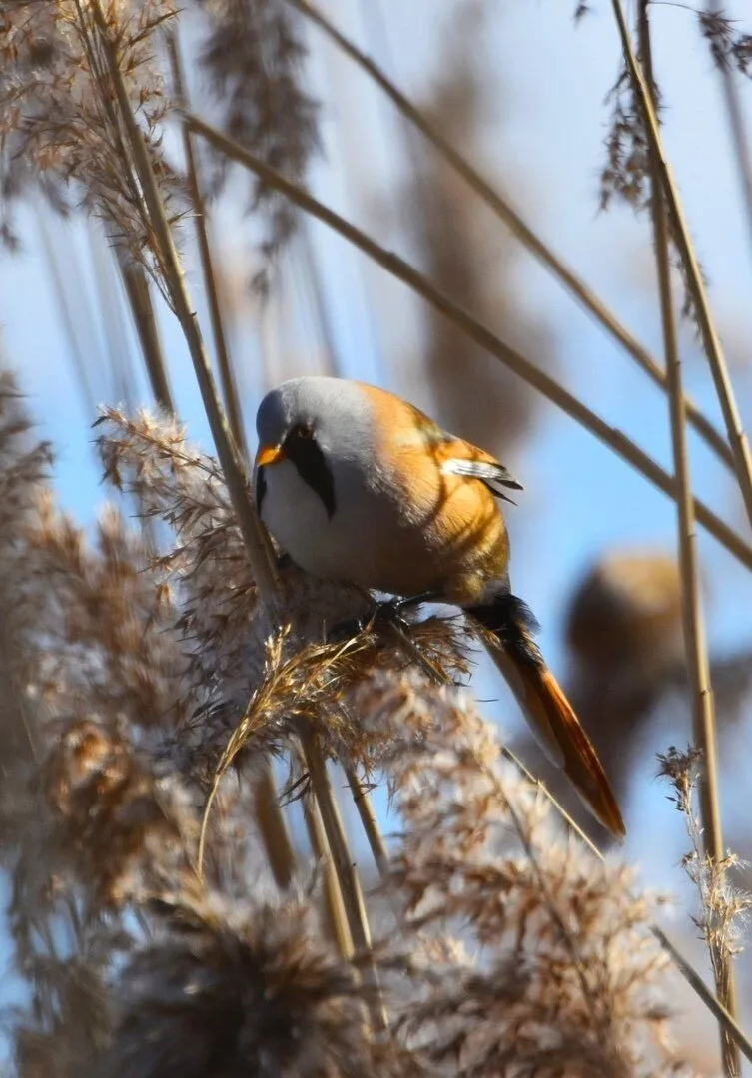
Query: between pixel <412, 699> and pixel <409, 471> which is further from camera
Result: Pixel <409, 471>, it's more distant.
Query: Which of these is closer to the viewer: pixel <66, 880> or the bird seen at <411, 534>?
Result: I'd say pixel <66, 880>.
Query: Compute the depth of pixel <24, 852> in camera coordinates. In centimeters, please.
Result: Approximately 34.1 centimeters.
